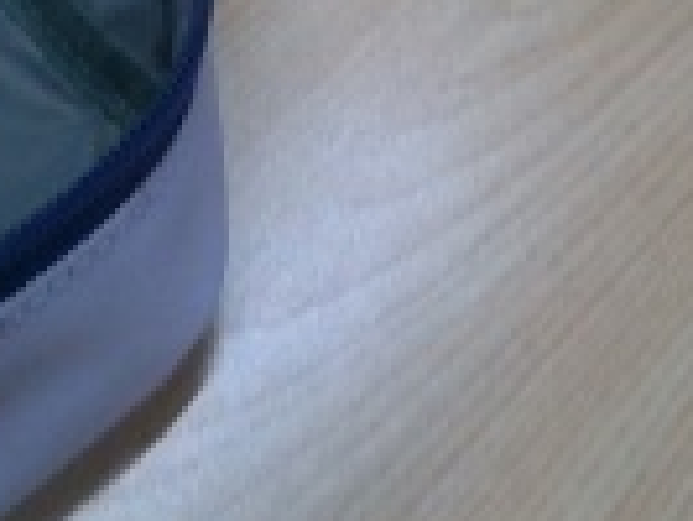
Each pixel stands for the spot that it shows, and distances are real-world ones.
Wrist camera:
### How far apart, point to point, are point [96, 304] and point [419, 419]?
That's roughly 5.8 centimetres.

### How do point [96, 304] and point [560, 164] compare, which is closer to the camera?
That's point [96, 304].

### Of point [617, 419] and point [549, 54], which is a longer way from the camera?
Probably point [549, 54].

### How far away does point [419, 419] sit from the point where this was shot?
It's 17.5 centimetres away.

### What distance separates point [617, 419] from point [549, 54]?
Estimated: 7.2 centimetres.

